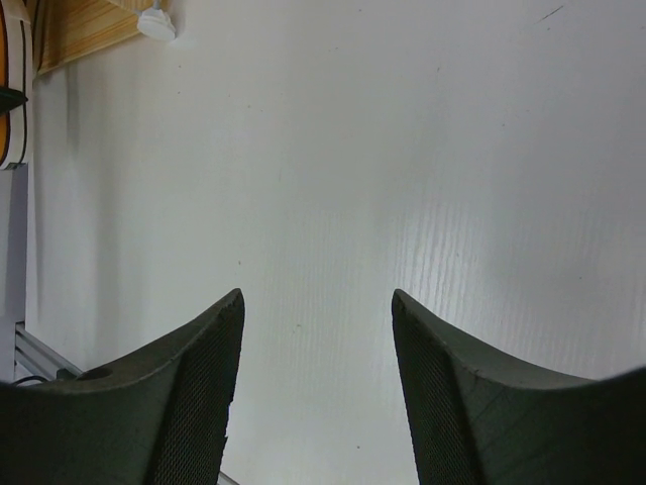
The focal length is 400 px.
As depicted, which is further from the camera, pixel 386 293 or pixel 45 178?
pixel 45 178

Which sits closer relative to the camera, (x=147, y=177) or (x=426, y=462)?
(x=426, y=462)

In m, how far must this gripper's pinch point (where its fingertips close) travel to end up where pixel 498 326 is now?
0.131

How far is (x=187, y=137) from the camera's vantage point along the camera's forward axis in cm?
39.4

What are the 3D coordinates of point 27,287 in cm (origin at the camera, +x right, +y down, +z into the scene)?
(-50.8, 7.6, 67.6)

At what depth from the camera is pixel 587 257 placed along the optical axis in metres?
0.198

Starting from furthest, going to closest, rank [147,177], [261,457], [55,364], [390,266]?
[55,364] > [147,177] > [261,457] > [390,266]

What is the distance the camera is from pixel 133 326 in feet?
1.529

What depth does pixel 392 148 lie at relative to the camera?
26.2cm

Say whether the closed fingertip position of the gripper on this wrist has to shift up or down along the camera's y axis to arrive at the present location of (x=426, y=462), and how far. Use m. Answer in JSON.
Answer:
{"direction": "down", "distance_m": 0.035}

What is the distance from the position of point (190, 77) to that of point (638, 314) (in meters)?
0.400

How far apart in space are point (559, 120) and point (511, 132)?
24mm

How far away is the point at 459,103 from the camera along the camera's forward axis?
0.234m

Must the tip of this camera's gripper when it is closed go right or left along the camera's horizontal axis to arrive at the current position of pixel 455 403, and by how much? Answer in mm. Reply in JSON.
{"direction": "right", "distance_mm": 28}

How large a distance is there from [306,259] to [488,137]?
0.503 feet

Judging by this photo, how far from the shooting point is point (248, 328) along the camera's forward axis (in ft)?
1.142

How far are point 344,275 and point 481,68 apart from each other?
0.517ft

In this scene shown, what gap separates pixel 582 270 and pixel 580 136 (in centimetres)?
6.8

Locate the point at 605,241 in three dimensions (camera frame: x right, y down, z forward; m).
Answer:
(0.141, -0.001, 0.194)

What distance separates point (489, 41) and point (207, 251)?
0.286 meters

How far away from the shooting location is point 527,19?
0.695ft

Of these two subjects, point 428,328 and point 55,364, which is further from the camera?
point 55,364

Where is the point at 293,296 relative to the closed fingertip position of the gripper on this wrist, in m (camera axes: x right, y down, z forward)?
(-0.020, 0.022, 0.167)

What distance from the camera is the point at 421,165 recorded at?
25.0cm

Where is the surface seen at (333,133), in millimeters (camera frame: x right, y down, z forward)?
(9, -80, 289)

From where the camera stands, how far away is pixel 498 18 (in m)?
0.221

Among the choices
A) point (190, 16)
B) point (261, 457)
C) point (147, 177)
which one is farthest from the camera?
point (147, 177)
